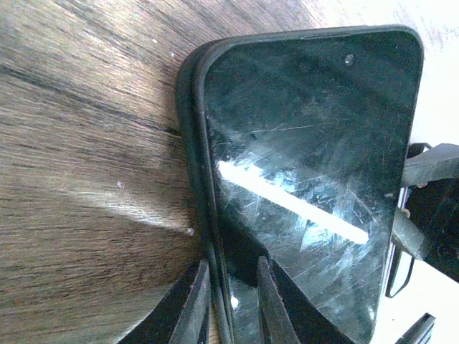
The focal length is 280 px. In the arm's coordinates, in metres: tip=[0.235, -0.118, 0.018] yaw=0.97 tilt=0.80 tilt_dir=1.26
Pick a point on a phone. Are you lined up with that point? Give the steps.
Phone: at (297, 118)
Going straight down, the gripper lands at: (234, 276)
Error right in the picture ≈ 0.014 m
Error up in the picture ≈ 0.052 m
Picture right, in the arm's axes = (cos(yaw), sin(yaw)) = (cos(0.97), sin(0.97)) = (0.565, 0.825)
Picture up, in the arm's axes = (-sin(yaw), cos(yaw)) = (-0.825, 0.565)
Move = error right × picture right + error up × picture up = 0.014 × (0.565, 0.825) + 0.052 × (-0.825, 0.565) = (-0.035, 0.041) m
New position = tip + move = (0.235, -0.118) + (-0.035, 0.041) = (0.200, -0.077) m
Distance to move = √((-0.035)² + 0.041²) = 0.054 m
Lined up (within 0.02 m)? 0.054 ≥ 0.02, so no
